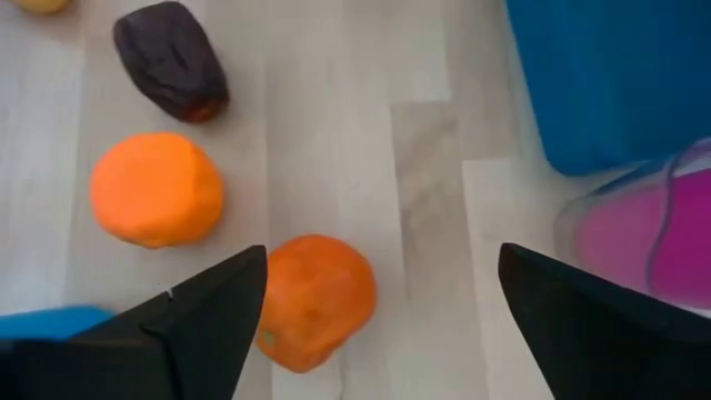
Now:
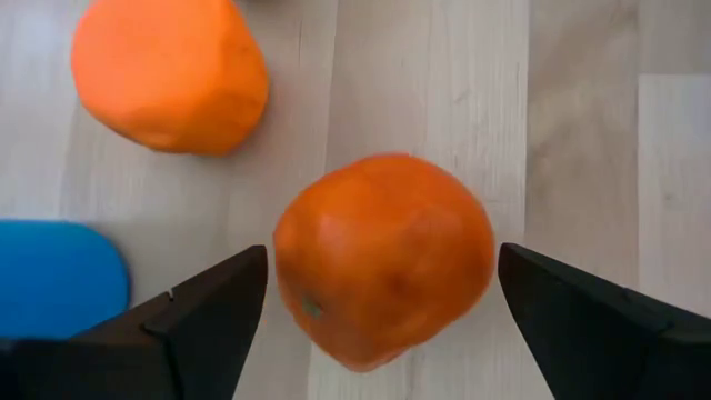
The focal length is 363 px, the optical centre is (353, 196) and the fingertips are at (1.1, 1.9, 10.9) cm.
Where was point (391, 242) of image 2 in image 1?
[309, 292]
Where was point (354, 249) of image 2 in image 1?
[291, 298]
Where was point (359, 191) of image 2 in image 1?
[289, 263]
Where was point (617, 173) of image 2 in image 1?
[455, 223]
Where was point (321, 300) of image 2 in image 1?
[276, 328]
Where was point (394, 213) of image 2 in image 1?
[310, 275]
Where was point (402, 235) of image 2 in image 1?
[315, 287]
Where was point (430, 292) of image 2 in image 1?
[334, 318]
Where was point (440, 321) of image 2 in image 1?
[345, 332]
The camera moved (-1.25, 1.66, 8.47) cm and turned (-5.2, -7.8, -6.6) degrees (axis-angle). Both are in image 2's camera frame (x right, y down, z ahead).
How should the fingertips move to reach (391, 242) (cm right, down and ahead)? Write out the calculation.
Same point in image 1: (309, 292)
Lens distortion: small
Without the rotation = (309, 292) rotated by (5.2, 7.8, 6.6) degrees = (350, 254)
Shift in x = 350 - 391 = -41 px
Pixels from centre = 350 - 353 = -3 px
Depth = (focal length * move right - pixels from centre * move ahead) / shift = (363 * (-1.25) - (-3) * 8.47) / (-41) = (-453.75 - (-25.41)) / (-41) = -428.34 / (-41) = 10.4 cm
Right of the camera = (x - centre x) * depth / focal length = (391 - 353) * 10.4 / 363 = 1.1 cm
Down from the camera = (y - centre y) * depth / focal length = (242 - 196) * 10.4 / 363 = 1.3 cm
Offset = (right, down, depth) - fingertips = (1.1, 1.3, 10.4) - (1.1, 1.9, 10.9) = (0.0, -0.6, -0.5) cm
Between the fingers? yes
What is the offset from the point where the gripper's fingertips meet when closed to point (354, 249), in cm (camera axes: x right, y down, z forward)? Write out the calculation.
Same point in image 1: (291, 298)
Lens distortion: small, but the shift is too small to rely on once the turn is undone
Depth ~ 9.8 cm
Right of the camera = (x - centre x) * depth / focal length = (354 - 353) * 9.8 / 363 = 0.0 cm
Down from the camera = (y - centre y) * depth / focal length = (249 - 196) * 9.8 / 363 = 1.4 cm
Offset = (right, down, depth) - fingertips = (0.0, 1.4, 9.8) - (1.1, 1.9, 10.9) = (-1.1, -0.5, -1.1) cm
Between the fingers? yes
